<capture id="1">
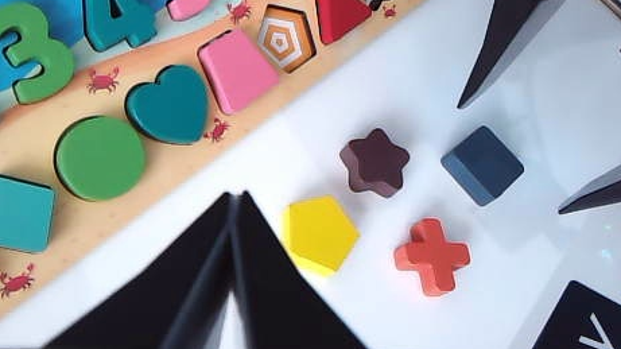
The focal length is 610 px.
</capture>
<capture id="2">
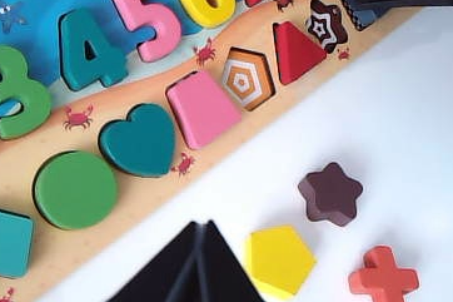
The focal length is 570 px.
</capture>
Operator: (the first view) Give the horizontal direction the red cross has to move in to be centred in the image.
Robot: left
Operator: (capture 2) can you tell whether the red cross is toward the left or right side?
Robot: right
